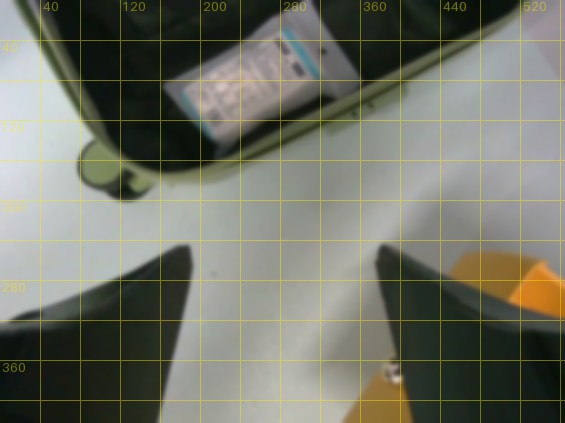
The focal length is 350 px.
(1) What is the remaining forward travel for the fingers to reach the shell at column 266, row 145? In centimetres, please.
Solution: approximately 13.1 cm
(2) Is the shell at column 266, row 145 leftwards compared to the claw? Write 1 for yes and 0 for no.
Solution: 1
